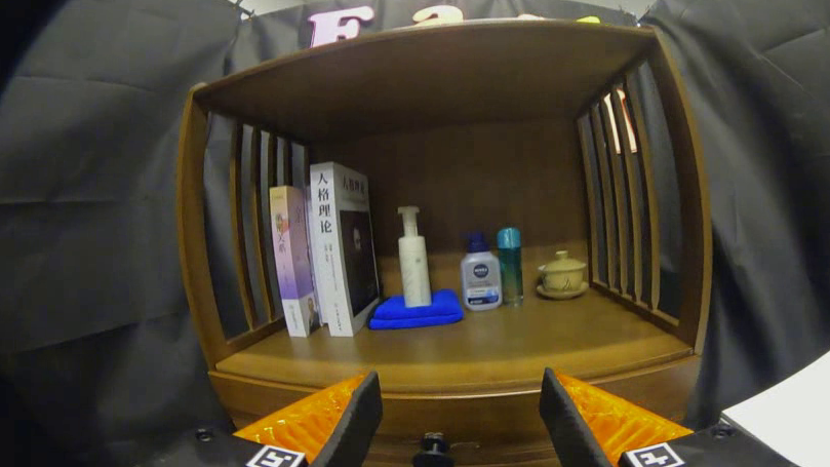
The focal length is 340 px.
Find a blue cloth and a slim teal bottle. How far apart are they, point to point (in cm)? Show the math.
Blue cloth: pixel (396, 316), depth ≈ 46.0 cm
Slim teal bottle: pixel (510, 237), depth ≈ 51.4 cm
Offset across the image ≈ 21.1 cm
Depth offset = 51.4 - 46.0 = 5.4 cm
Straight-line distance = √(offset across the image² + depth offset²) = √(21.1² + 5.4²) = 21.8 cm
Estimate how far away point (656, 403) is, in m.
0.260
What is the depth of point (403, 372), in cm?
31.6
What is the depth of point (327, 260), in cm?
42.0
